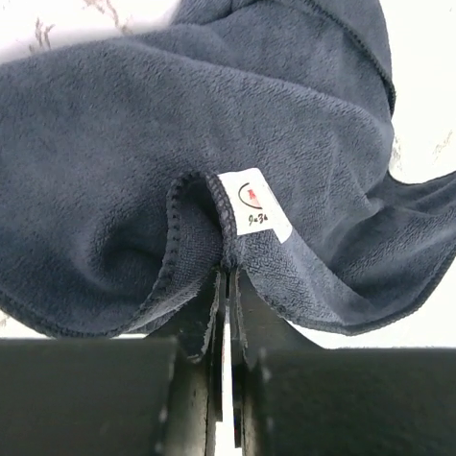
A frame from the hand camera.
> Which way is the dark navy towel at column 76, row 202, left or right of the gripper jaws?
Left
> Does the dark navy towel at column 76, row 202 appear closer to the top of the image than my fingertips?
Yes
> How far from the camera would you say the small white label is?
14.0 cm
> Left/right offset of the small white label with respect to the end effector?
1.1 cm to the right
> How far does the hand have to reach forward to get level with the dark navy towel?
1.7 cm
